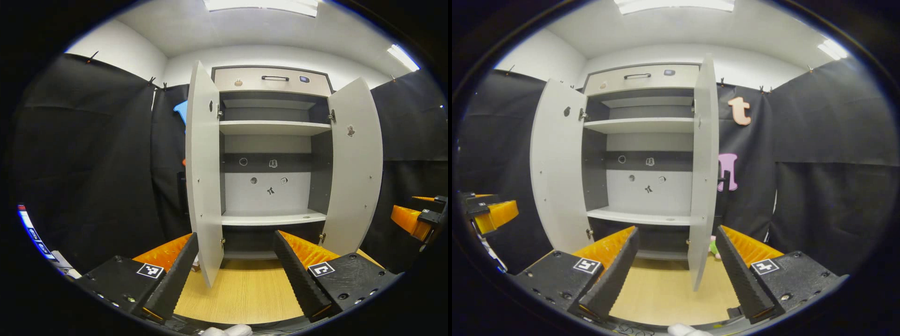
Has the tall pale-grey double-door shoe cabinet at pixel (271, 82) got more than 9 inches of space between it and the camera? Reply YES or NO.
YES
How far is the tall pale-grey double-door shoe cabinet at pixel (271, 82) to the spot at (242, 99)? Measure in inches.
around 6.6 inches
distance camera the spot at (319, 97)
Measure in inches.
around 17.5 inches
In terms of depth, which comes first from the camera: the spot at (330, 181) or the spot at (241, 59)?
the spot at (330, 181)
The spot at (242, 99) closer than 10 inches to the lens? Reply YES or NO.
NO
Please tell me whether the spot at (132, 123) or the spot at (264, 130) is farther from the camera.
the spot at (132, 123)
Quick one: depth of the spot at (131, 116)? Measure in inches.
around 31.2 inches
